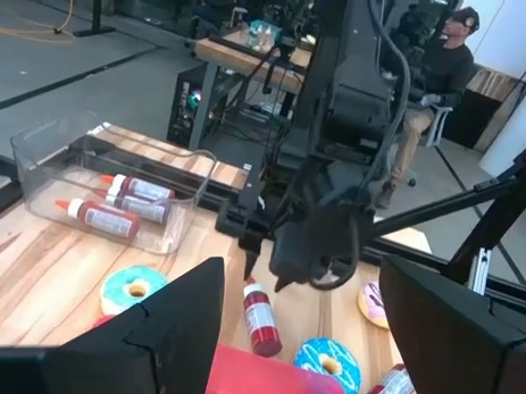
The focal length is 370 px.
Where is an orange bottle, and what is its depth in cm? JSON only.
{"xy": [98, 216], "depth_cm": 51.7}
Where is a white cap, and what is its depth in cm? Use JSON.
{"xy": [75, 203], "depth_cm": 51.6}
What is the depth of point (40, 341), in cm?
38.2
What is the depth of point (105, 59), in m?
3.69
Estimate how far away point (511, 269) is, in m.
2.56
